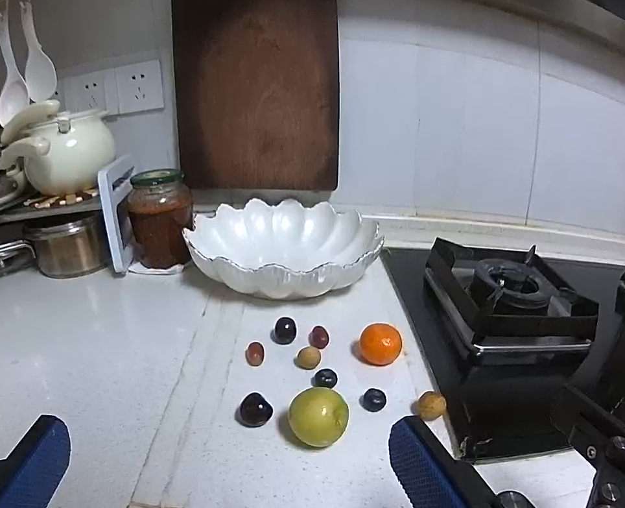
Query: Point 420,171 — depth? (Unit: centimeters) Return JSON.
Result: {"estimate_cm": 69.8}
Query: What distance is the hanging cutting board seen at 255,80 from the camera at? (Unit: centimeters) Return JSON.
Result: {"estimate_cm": 59.7}
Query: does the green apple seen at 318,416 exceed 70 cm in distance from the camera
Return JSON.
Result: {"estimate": false}
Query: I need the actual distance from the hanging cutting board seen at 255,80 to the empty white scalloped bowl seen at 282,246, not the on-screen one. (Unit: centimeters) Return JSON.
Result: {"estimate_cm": 27.8}
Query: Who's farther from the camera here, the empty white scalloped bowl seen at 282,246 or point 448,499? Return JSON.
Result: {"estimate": "empty white scalloped bowl seen at 282,246"}
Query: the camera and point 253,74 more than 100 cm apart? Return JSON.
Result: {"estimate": false}
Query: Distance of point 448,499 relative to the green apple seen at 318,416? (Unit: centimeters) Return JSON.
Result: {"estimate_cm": 21.9}
